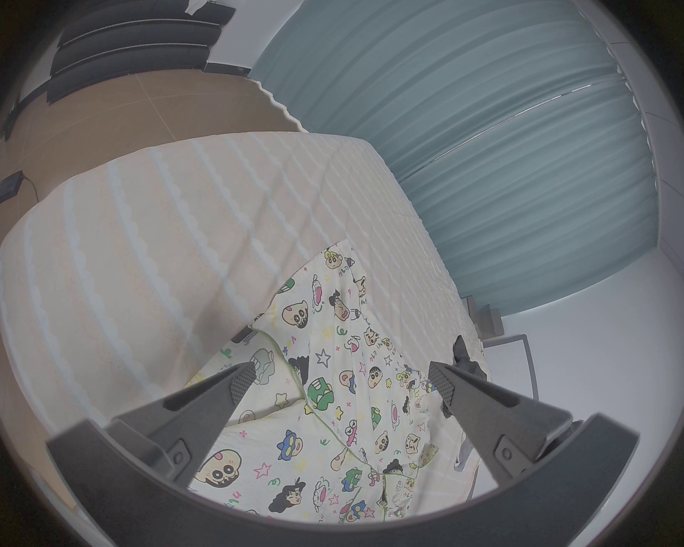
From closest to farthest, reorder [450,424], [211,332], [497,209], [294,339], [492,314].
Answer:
[211,332] → [294,339] → [450,424] → [497,209] → [492,314]

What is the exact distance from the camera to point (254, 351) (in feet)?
0.691

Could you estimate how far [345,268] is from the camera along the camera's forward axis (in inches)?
15.21

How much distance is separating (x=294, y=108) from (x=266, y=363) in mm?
1791

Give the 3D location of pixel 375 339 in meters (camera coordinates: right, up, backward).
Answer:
(0.076, -0.146, -0.393)

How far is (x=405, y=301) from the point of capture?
1.861 ft

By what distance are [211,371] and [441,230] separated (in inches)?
61.79

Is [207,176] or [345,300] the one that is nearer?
[207,176]

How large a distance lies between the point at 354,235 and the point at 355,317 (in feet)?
0.710

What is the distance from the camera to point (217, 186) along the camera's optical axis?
249 mm

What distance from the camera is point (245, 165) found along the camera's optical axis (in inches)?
11.89

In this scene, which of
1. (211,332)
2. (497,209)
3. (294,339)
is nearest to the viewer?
(211,332)

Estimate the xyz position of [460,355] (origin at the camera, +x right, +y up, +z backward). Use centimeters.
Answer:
(58.5, -40.2, -76.1)

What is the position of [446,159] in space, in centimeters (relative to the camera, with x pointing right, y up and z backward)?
(71.3, 77.3, -101.8)

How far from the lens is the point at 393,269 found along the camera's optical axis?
22.69 inches

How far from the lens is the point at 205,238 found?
216 millimetres

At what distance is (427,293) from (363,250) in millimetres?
429

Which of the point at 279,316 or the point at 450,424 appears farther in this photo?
the point at 450,424

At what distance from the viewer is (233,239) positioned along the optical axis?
0.246m

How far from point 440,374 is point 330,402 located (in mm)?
237

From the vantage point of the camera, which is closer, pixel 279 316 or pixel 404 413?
pixel 279 316

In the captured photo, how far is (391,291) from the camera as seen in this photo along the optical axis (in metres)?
0.515

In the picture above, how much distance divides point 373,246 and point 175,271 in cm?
46.7
